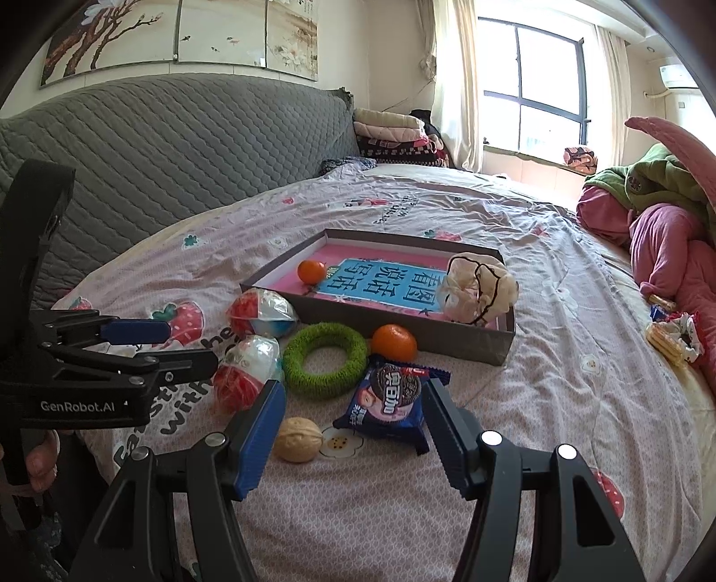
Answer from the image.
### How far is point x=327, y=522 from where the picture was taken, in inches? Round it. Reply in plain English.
The camera sees point x=327, y=522 at a depth of 5 inches.

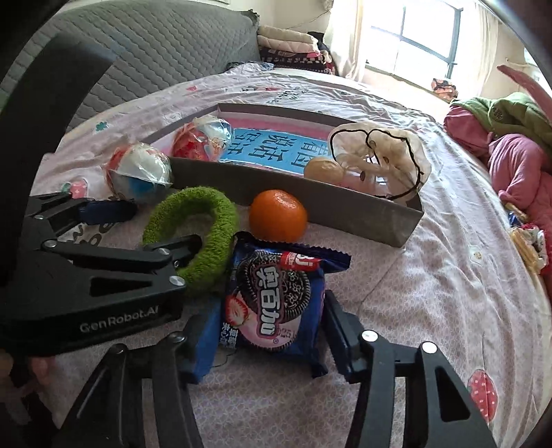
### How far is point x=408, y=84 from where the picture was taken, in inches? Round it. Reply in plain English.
The camera sees point x=408, y=84 at a depth of 67 inches.

